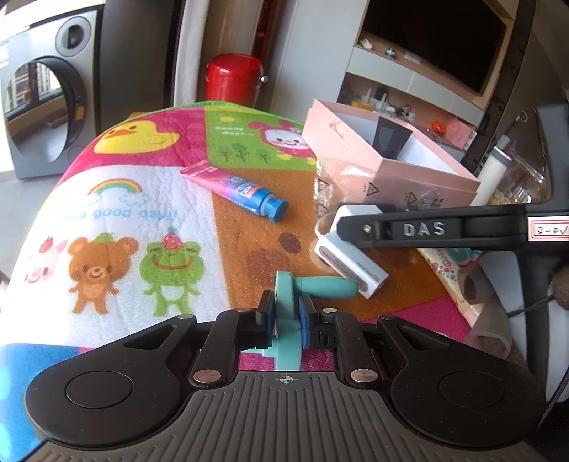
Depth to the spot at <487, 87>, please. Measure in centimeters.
The camera is 183.6 cm from the spot at <487, 87>.
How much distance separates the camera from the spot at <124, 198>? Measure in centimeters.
Roughly 20.7 cm from the viewpoint.
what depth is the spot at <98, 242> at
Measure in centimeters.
Close to 16.4 cm.
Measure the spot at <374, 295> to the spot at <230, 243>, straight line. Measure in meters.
It's about 0.120 m.
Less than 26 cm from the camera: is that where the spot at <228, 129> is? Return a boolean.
False
